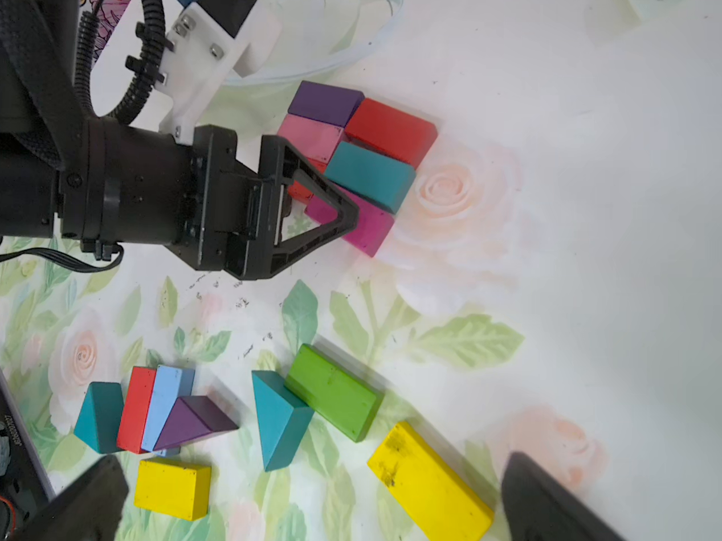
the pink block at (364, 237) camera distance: 10 inches
